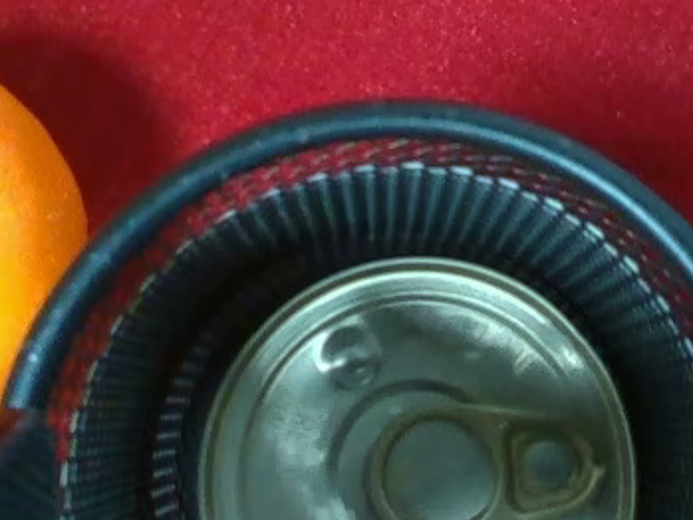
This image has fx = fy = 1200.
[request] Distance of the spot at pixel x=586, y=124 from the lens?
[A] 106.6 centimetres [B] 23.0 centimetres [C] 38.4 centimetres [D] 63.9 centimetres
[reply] [B] 23.0 centimetres
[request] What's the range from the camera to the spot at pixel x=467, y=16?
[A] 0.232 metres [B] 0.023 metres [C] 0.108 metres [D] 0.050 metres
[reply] [A] 0.232 metres
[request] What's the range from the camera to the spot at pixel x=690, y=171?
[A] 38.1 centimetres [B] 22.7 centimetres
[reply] [B] 22.7 centimetres
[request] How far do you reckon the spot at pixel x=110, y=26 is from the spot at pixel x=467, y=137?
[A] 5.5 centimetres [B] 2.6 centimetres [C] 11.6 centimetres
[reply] [C] 11.6 centimetres
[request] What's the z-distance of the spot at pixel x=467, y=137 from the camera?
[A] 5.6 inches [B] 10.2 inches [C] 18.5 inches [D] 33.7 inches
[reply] [A] 5.6 inches
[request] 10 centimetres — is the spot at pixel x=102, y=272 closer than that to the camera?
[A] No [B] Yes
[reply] [A] No
